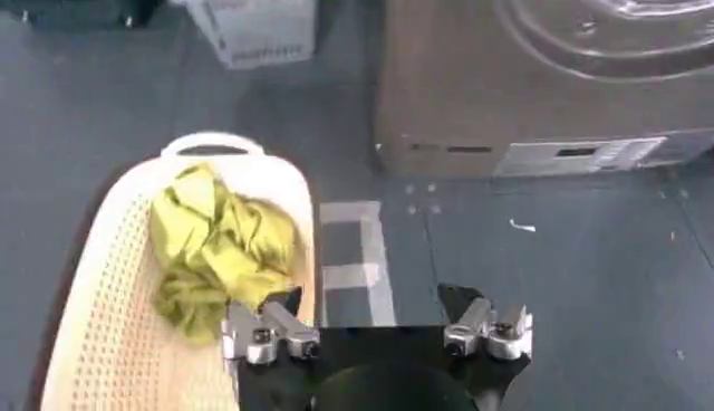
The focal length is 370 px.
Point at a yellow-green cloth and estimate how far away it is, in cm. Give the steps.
Location: (218, 251)
Edges: (155, 283), (275, 205)
Apparent size = √((275 − 155)² + (283 − 205)²) = 143 px
Real size ≈ 21.8 cm
Distance = focal length × real size ÷ apparent size = 370 × 21.8 ÷ 143 = 56.4 cm
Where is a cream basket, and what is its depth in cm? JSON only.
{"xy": [100, 323], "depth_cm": 44.3}
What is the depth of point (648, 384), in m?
0.563
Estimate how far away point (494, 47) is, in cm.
45.4
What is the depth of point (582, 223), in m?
0.686
